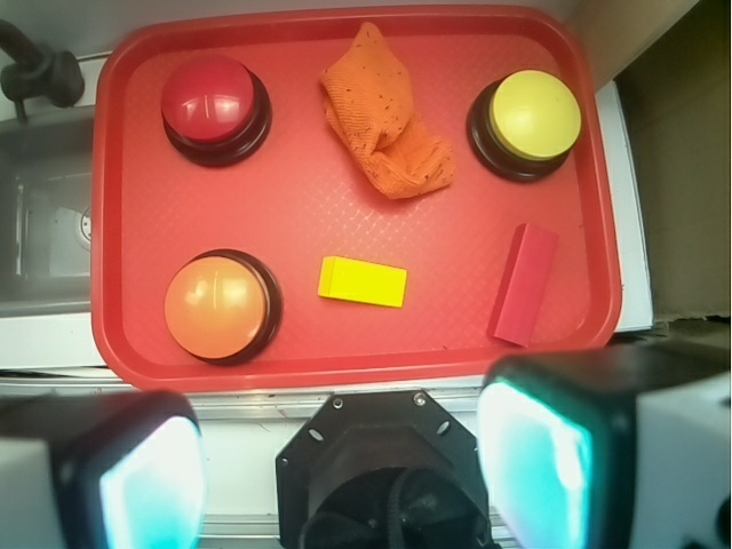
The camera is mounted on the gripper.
- From the camera, how far is the red button @ 214,108, in inches? Roughly is fine. Tell me briefly.
- Approximately 11 inches.
- Please tell me the depth of the red tray @ 297,206 as seen from the camera. In inches, please. Roughly is fine. Tell me briefly.
- 12 inches.
- What's the z-distance of the red rectangular block @ 524,284 from the camera, in inches? Roughly is fine. Tell me briefly.
- Approximately 11 inches.
- How far off is the orange cloth @ 382,116 from whoever took this picture, in inches? Roughly is fine. Tell me briefly.
- The camera is 11 inches from the orange cloth @ 382,116.
- Tell me the distance from the viewpoint to the small yellow wedge-shaped block @ 360,281. In inches, please. Roughly is fine. Tell me briefly.
- 11 inches.
- Depth of pixel 28,135 from the viewer, in inches? Roughly is fine. Tell me briefly.
- Depth: 12 inches.
- what depth is the yellow button @ 530,122 at
In inches, please. Roughly is fine. Tell me briefly.
- Close to 11 inches.
